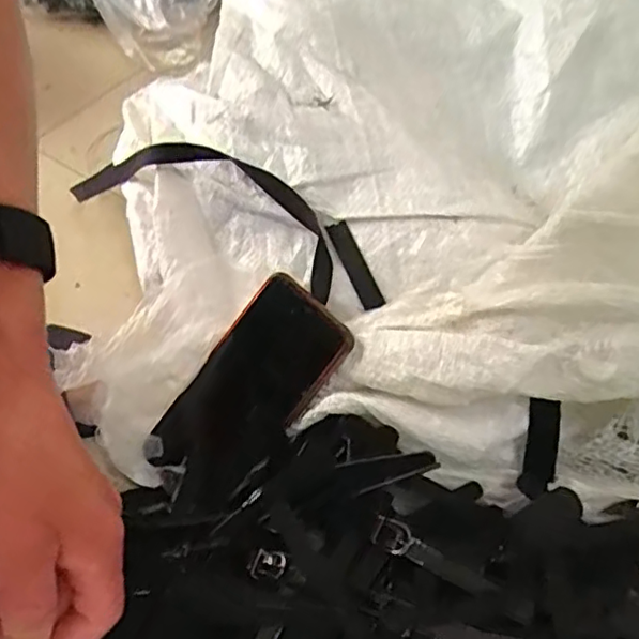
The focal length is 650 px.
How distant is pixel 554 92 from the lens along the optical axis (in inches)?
17.86

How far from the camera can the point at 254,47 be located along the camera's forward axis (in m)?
0.527

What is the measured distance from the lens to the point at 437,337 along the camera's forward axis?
14.87 inches

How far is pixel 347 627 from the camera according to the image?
0.315m

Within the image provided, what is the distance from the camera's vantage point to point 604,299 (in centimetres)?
31.9

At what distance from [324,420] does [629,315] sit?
0.182m

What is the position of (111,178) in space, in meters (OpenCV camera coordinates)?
(-0.165, -0.112, 0.522)

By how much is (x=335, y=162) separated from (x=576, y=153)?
0.176 metres

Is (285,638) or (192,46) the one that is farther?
(192,46)

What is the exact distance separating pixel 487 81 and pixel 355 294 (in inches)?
7.73

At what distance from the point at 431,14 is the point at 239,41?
15.4 centimetres

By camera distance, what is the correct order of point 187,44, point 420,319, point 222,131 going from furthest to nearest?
point 187,44, point 222,131, point 420,319

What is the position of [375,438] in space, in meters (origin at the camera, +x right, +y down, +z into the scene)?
(0.032, 0.069, 0.376)

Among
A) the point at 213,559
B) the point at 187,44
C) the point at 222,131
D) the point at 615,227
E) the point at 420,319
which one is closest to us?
the point at 615,227

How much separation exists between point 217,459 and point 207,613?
0.372ft

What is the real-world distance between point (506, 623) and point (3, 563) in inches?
9.36

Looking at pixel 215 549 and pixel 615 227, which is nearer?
pixel 615 227

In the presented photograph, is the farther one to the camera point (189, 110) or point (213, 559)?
point (189, 110)

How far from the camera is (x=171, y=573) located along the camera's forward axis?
34.2 cm

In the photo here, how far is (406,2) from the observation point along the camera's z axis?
20.28 inches

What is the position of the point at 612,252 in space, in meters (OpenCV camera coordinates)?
(0.142, -0.033, 0.314)

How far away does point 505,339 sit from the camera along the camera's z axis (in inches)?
13.76

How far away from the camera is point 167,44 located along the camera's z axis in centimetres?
78.3
